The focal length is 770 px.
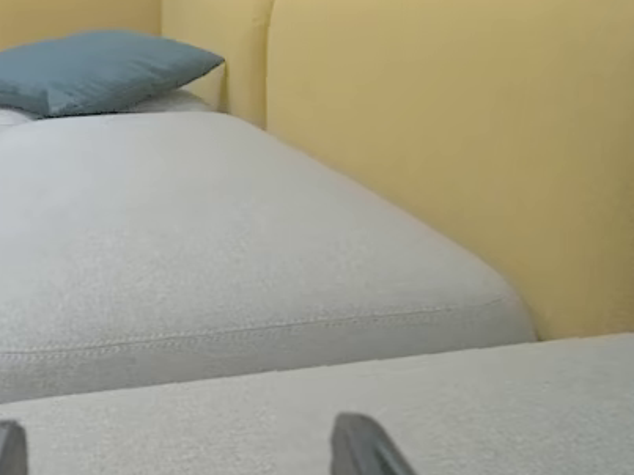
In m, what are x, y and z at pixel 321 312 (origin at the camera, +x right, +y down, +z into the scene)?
(0.004, 0.066, 0.690)

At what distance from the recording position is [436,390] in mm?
474

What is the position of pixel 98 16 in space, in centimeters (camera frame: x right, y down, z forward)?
(-76.1, -76.7, 274.7)

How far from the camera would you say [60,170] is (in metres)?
1.057

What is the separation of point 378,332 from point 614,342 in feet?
0.630

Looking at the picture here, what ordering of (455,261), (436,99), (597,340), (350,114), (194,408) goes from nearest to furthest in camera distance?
(194,408), (597,340), (455,261), (436,99), (350,114)

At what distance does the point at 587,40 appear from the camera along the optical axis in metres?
0.766

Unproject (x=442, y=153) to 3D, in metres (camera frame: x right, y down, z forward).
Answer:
(0.147, -0.096, 0.998)

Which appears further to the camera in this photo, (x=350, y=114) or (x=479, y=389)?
(x=350, y=114)

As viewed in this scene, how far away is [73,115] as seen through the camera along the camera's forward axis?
1612mm

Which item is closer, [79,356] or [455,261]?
[79,356]

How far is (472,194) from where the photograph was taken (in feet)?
3.068

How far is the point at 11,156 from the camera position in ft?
4.001

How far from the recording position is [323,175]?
3.717 ft

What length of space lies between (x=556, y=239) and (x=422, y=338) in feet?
0.598

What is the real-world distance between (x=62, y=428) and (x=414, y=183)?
2.389ft

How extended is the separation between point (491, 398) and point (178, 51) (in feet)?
5.023

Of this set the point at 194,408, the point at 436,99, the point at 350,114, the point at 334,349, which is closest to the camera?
the point at 194,408

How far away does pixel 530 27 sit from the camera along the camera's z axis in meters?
0.846

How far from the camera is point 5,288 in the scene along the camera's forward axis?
68.2 cm

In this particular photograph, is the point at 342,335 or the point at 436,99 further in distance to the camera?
the point at 436,99

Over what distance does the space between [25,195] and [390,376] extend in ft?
2.113

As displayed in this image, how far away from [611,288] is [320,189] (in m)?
0.398
